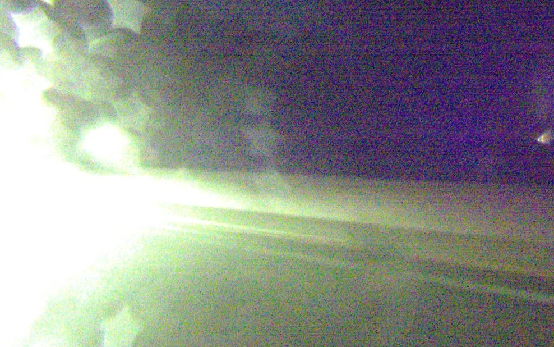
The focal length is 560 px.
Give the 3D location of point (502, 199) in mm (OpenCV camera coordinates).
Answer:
(2539, 284, 6259)

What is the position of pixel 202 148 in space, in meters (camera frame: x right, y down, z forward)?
(-1.64, -0.55, 12.44)

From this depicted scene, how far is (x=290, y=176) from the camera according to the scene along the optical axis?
331 inches

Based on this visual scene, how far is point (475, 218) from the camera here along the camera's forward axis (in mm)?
6467

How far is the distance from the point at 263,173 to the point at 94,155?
238 inches

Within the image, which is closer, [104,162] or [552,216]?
[552,216]

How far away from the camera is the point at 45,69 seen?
379cm

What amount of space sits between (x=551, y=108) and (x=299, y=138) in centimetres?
2606

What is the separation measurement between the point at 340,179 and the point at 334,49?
36976mm

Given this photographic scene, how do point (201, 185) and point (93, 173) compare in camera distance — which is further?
point (93, 173)

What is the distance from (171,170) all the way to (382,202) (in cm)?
463

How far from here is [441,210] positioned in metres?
6.69

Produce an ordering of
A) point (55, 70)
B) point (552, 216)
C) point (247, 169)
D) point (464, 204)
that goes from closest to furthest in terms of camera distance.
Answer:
point (55, 70)
point (552, 216)
point (464, 204)
point (247, 169)

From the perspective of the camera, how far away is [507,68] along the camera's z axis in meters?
32.8

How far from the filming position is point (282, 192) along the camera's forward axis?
8.49 metres

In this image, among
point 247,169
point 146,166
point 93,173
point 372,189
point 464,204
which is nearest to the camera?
point 464,204

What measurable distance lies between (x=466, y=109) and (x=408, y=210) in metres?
29.9

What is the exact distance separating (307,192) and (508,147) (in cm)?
306

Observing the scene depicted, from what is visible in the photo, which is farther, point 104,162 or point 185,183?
point 104,162

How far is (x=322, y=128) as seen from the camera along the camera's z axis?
437 inches

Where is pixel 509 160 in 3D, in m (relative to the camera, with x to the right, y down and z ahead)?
(3.19, -0.17, 7.60)

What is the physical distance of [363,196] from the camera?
751 cm

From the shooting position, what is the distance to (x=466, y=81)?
34.4 metres
